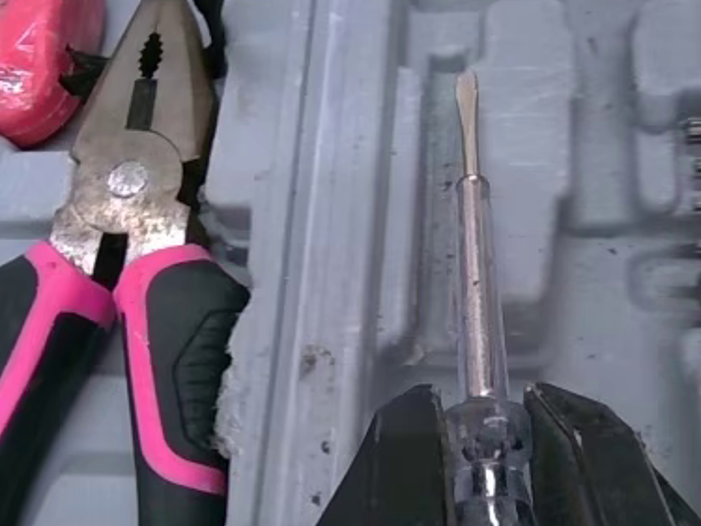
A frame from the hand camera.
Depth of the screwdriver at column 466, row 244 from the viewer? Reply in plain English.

The distance from the camera to the screwdriver at column 466, row 244 is 11.1 cm.

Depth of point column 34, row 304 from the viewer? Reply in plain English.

The distance from the camera to point column 34, row 304 is 13.3 cm.

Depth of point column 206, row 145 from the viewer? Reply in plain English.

The distance from the camera to point column 206, row 145 is 14.7 cm.

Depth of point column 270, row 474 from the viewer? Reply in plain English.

The distance from the camera to point column 270, row 474 is 11.5 cm.

